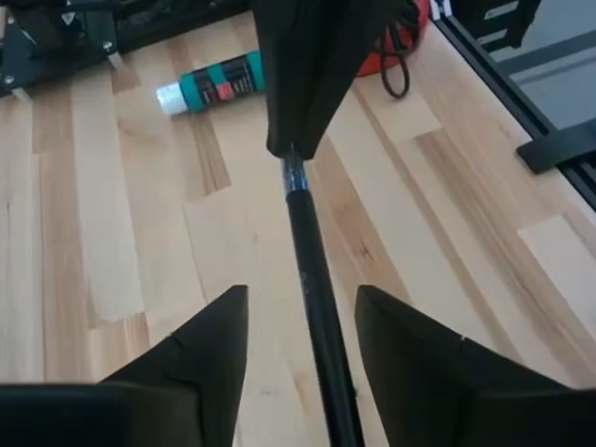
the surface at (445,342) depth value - 7.5 centimeters
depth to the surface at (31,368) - 27.4 centimeters
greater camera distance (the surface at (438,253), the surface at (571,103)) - the surface at (571,103)
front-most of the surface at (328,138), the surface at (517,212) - the surface at (517,212)
